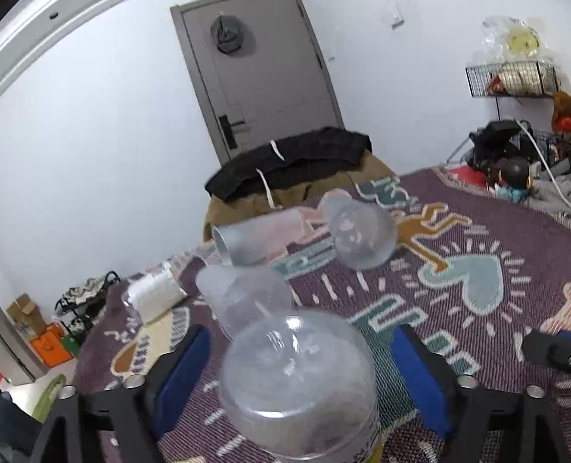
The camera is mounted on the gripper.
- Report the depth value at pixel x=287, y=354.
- Approximately 0.088 meters.
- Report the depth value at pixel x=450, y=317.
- Approximately 0.217 meters.
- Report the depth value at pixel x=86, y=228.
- Approximately 1.505 meters.
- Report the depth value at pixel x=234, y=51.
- Approximately 1.435 meters.
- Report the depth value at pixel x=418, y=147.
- Approximately 1.118 meters.
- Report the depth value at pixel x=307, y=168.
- Approximately 0.735 meters.
